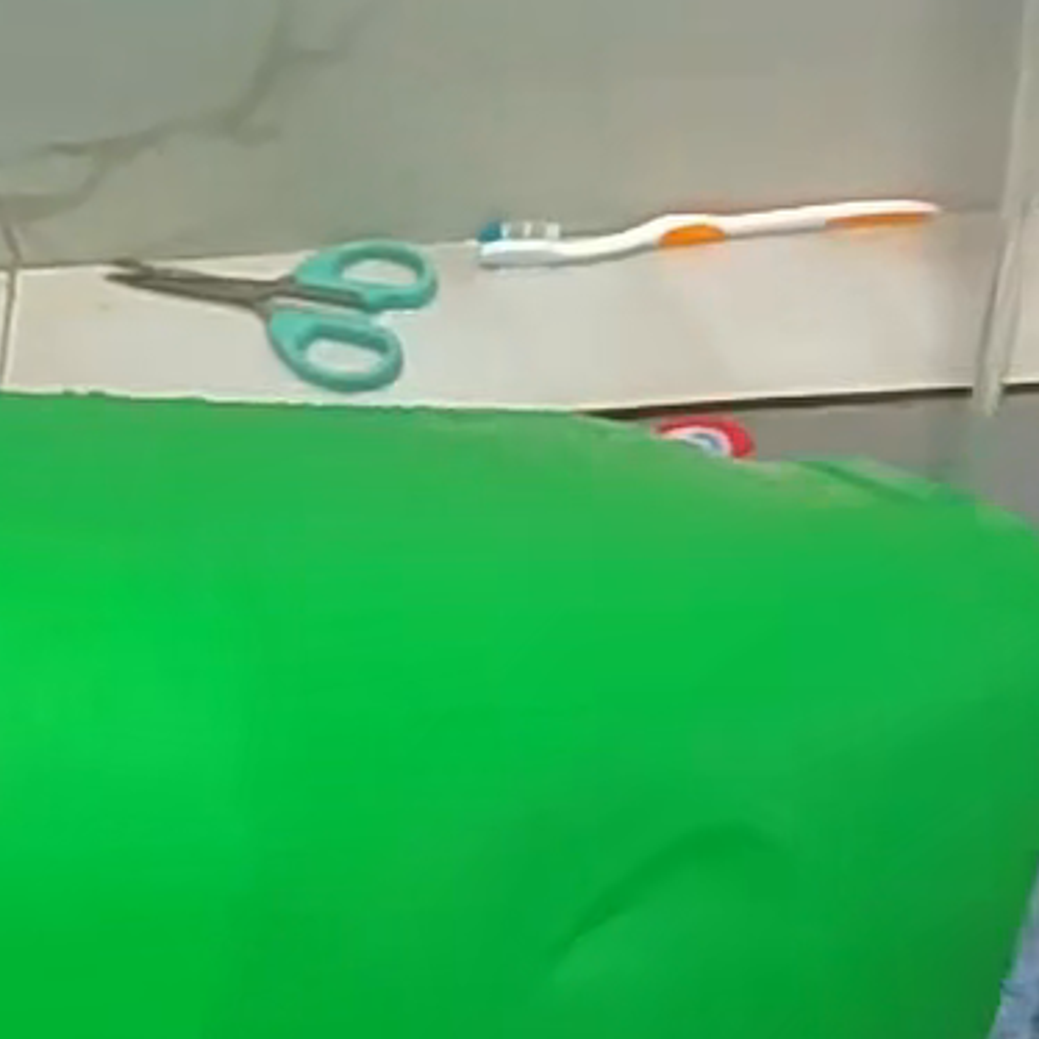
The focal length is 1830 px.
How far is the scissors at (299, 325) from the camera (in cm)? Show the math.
Edges: (114, 282), (427, 257)
True size across the line of sight ≈ 11.7 cm
Size in pixels = sqrt((427 - 114)^2 + (282 - 257)^2) = 314 px
Depth = focal length * true size / size in pixels = 1830 * 11.7 / 314 = 68.2 cm
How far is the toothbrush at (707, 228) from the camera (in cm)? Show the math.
Edges: (475, 248), (936, 216)
True size across the line of sight ≈ 17.6 cm
Size in pixels = sqrt((936 - 475)^2 + (248 - 216)^2) = 462 px
Depth = focal length * true size / size in pixels = 1830 * 17.6 / 462 = 69.7 cm
